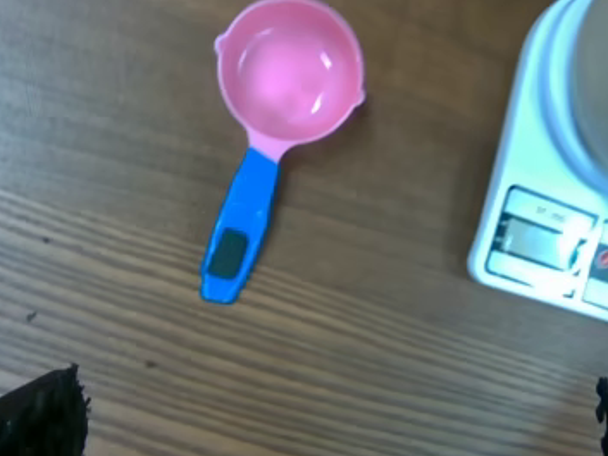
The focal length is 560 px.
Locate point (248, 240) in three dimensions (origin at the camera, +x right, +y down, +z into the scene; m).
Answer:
(-0.028, 0.006, 0.296)

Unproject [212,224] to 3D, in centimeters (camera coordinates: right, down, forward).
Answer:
(-4.9, -0.2, 30.9)

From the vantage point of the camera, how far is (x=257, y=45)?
0.989ft

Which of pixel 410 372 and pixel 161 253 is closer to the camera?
pixel 161 253

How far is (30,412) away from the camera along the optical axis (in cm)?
8.5

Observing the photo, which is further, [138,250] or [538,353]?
[538,353]

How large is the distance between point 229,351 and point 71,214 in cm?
10.8

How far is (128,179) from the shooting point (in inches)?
11.81

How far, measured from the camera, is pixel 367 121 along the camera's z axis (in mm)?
329

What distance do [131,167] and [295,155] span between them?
0.087m

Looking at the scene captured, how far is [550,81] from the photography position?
318mm

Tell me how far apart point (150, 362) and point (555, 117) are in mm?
267

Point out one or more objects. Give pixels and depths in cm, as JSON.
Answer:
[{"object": "scoop", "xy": [293, 69], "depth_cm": 31.2}]

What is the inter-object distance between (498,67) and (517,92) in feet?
0.088

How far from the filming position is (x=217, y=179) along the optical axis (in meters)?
0.310

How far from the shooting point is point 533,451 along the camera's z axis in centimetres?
34.8

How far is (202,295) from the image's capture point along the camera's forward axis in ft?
0.983

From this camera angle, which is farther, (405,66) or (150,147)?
(405,66)
